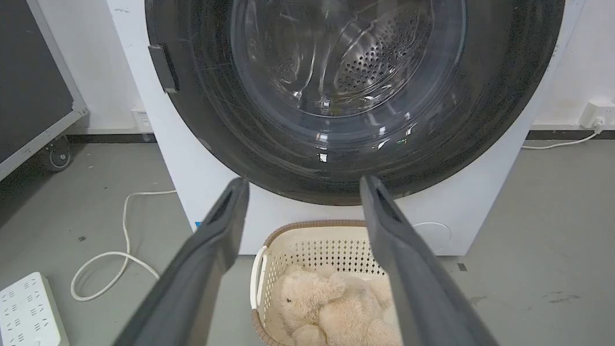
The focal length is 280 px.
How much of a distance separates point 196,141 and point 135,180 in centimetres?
62.4

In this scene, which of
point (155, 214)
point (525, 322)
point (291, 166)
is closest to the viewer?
point (291, 166)

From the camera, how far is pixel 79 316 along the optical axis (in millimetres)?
580

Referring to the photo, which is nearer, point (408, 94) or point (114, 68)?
point (408, 94)

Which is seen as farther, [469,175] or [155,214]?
[155,214]

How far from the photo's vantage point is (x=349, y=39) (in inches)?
15.54

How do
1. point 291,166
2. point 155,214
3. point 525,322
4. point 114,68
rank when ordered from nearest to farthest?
point 291,166, point 525,322, point 155,214, point 114,68

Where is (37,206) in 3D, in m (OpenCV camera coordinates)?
(-0.850, 0.106, 0.864)

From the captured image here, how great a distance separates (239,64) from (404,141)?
0.264 m

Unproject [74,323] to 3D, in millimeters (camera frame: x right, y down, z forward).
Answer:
(-484, 313, 570)

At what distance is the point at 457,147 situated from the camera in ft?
1.288

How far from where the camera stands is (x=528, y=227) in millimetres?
708

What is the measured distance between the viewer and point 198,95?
0.382 metres

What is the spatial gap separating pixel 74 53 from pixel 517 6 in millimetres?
1202

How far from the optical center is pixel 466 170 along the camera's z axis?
0.471 m

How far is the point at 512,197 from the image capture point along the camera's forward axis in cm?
79.9

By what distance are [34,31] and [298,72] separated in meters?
0.940

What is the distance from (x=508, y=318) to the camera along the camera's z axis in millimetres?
538

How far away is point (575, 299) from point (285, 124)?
0.701m

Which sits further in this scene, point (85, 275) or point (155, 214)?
point (155, 214)

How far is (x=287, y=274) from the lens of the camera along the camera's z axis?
1.740 ft

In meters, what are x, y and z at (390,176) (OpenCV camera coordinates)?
(0.127, 0.005, 0.428)

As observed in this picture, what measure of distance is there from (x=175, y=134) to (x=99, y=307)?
447mm
